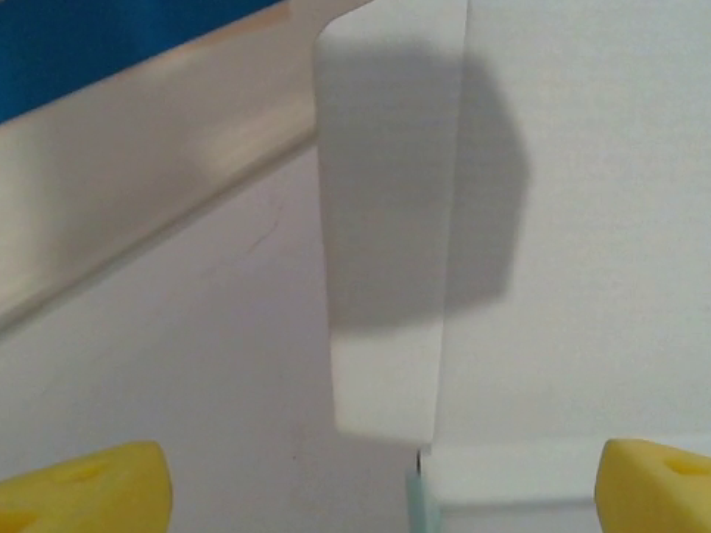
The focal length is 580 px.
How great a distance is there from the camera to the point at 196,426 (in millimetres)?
355

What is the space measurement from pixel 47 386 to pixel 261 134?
0.946ft

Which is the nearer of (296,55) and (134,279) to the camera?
(134,279)

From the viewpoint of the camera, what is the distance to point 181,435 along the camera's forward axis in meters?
0.35

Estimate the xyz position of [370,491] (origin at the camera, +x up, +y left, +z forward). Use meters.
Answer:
(-0.121, -0.008, 0.313)

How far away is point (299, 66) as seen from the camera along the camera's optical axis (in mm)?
554

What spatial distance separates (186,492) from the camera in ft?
1.06

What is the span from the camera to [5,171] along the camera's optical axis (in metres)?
0.41

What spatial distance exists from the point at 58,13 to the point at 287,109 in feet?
0.73

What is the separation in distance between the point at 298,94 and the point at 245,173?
0.307ft

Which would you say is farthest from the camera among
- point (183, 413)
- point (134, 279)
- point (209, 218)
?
point (209, 218)

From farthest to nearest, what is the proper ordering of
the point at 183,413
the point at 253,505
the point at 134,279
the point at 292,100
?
the point at 292,100, the point at 134,279, the point at 183,413, the point at 253,505

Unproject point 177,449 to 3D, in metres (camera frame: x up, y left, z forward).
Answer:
(-0.108, 0.105, 0.345)

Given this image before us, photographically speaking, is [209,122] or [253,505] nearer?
[253,505]

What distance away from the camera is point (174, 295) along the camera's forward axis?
438 mm

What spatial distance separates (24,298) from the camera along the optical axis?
1.493 feet

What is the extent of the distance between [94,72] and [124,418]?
0.811 feet

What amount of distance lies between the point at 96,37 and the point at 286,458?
1.047ft

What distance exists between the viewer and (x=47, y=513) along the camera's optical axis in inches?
2.81

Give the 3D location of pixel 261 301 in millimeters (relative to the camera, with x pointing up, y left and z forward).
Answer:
(-25, 68, 424)

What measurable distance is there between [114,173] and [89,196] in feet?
0.09

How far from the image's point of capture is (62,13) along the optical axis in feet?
1.28

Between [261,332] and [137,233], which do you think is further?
[137,233]
